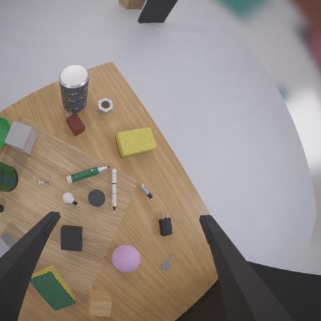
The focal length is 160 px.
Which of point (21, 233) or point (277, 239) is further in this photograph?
point (277, 239)

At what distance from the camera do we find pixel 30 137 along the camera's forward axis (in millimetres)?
287

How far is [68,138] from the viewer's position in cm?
35.7

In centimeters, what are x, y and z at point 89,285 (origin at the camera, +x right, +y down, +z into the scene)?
(-17.3, 31.8, 30.1)

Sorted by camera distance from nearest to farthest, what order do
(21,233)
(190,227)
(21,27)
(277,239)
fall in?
(21,233)
(190,227)
(21,27)
(277,239)

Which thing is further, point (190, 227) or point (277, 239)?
point (277, 239)

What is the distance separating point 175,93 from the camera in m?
1.472

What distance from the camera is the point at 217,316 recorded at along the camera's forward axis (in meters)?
0.325

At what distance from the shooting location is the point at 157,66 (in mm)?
1454

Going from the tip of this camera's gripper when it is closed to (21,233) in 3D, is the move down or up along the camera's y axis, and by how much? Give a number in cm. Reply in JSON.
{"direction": "down", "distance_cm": 13.6}

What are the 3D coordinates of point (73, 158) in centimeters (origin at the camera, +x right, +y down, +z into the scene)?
(-20.9, -0.6, 35.4)

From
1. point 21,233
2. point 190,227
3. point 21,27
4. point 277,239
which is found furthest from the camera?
point 277,239

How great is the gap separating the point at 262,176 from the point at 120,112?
2.118m

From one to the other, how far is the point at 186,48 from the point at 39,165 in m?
2.129

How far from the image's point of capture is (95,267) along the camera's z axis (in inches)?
12.66

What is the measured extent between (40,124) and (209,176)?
1372mm

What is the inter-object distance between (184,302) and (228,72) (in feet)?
8.487

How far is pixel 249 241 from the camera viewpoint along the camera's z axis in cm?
158.6

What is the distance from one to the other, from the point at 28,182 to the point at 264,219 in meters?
2.376

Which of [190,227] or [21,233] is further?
[190,227]

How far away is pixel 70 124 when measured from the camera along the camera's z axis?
1.096ft

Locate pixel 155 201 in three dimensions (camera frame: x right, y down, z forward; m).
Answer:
(-0.013, 0.110, 0.427)

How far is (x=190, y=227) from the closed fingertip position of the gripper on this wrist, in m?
0.414

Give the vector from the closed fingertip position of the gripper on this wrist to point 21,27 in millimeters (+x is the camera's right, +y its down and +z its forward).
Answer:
(-1434, -1491, 756)

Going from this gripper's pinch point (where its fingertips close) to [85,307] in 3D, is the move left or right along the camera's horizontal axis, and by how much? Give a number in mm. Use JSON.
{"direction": "left", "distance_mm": 168}

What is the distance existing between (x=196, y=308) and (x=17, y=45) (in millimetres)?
2226

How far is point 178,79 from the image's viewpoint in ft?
5.045
